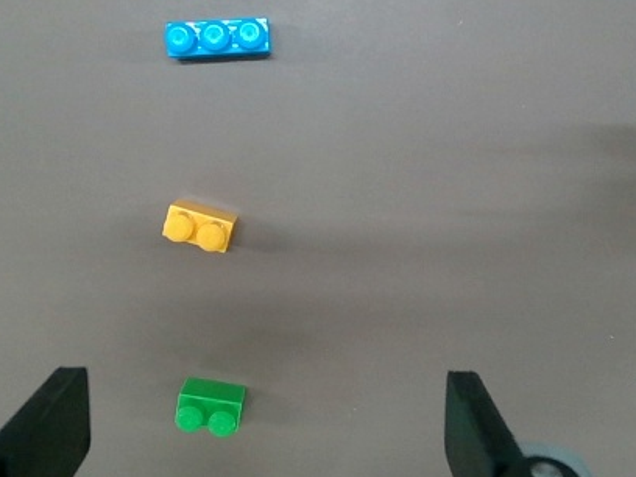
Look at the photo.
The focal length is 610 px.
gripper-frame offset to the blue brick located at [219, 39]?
7.1 centimetres to the left / 13.2 centimetres up / 39.2 centimetres forward
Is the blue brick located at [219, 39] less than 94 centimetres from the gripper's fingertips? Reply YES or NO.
YES
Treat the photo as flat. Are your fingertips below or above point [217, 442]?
above
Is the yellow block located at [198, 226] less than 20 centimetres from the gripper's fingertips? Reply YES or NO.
NO
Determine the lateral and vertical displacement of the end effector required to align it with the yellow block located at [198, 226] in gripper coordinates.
9.3 centimetres to the left / 4.0 centimetres down
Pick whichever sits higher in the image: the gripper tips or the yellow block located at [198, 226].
the yellow block located at [198, 226]
